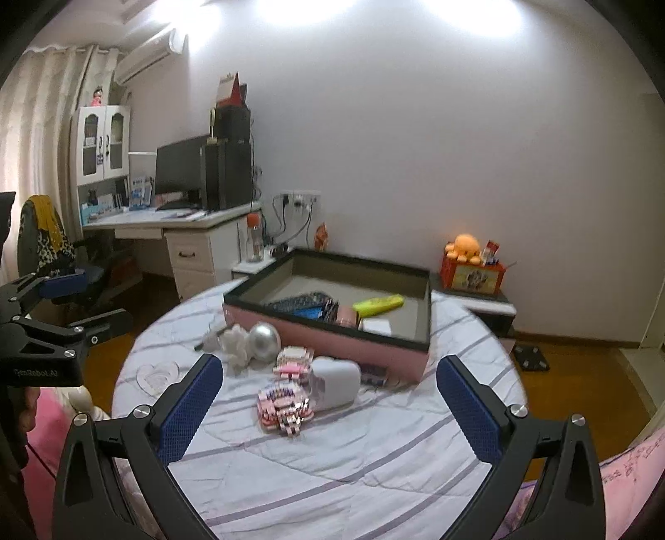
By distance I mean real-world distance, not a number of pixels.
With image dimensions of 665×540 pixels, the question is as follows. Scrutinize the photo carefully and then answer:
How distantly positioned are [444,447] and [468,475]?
0.134ft

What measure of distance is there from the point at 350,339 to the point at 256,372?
4.62 inches

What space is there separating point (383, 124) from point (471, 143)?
48.4 centimetres

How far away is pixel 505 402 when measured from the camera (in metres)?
0.226

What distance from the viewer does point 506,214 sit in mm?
1150

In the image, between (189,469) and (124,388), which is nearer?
(189,469)

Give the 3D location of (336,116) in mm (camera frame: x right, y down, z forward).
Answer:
(46, -904, 1168)

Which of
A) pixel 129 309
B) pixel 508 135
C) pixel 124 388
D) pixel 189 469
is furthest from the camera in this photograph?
pixel 129 309

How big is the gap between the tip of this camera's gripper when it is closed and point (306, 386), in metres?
0.160

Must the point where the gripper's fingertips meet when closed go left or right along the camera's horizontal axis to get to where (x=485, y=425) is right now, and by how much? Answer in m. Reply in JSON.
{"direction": "right", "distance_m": 0.049}

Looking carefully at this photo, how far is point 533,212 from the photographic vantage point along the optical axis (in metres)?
1.089

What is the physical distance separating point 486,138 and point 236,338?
1473mm

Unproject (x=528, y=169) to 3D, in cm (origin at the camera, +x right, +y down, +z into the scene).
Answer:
(113.4, -64.8, 100.3)

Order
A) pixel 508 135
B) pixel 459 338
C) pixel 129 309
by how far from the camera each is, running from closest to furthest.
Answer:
1. pixel 459 338
2. pixel 508 135
3. pixel 129 309

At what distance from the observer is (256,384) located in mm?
266

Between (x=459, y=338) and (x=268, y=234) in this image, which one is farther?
(x=268, y=234)

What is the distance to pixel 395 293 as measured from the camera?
1.546ft

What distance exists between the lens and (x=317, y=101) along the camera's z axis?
114.7 cm

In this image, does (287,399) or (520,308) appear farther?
(520,308)

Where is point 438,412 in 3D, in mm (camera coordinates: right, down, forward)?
(117, 136, 229)

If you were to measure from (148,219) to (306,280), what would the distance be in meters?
1.198

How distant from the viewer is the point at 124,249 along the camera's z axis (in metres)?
1.794

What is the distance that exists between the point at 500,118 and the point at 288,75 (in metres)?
1.217

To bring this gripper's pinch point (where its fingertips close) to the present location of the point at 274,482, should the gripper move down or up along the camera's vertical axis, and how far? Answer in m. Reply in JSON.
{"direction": "down", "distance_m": 0.126}

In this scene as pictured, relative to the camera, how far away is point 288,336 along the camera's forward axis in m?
0.315

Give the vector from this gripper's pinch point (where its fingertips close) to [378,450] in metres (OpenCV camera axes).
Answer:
(0.045, 0.114, 0.064)

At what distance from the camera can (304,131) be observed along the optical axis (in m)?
1.238
